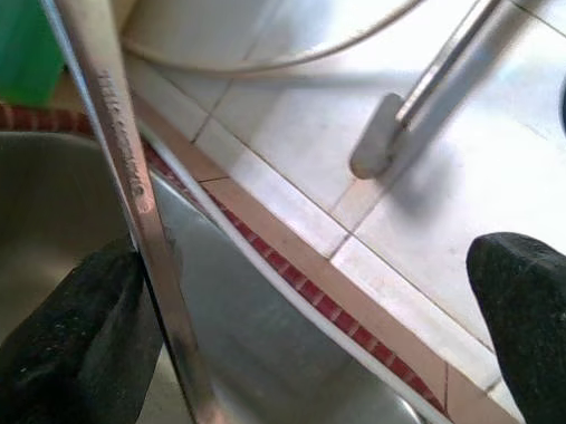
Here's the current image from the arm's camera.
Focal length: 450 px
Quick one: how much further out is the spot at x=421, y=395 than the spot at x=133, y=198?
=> My estimate is 25.3 centimetres.
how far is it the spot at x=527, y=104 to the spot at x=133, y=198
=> That's roughly 37.1 centimetres.
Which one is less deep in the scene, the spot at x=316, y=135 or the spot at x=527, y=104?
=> The spot at x=527, y=104 is nearer.
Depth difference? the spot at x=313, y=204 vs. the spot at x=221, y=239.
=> About 6.1 centimetres.
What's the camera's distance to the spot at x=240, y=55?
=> Looks like 43.5 centimetres.
